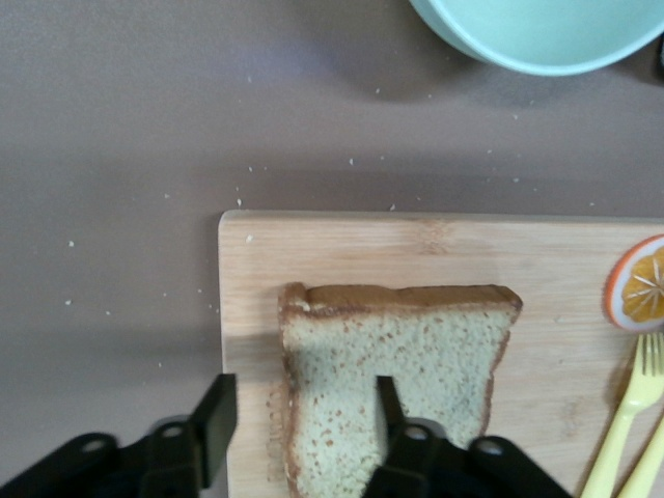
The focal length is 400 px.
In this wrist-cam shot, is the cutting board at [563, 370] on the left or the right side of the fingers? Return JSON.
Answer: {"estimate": "right"}
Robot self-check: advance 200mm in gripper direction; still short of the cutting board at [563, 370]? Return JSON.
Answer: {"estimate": false}
